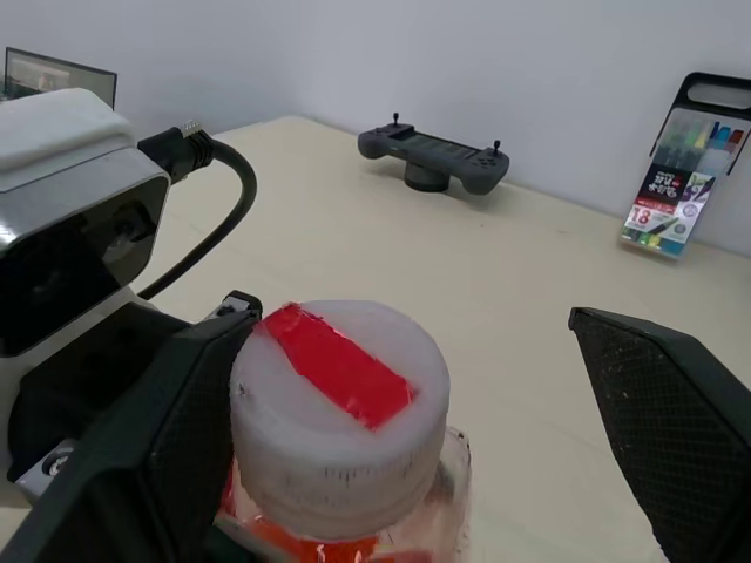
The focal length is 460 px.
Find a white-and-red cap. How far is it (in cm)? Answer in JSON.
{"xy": [339, 397], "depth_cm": 8.0}
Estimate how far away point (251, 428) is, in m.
0.076
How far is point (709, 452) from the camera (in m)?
0.062
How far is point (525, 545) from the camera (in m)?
0.249
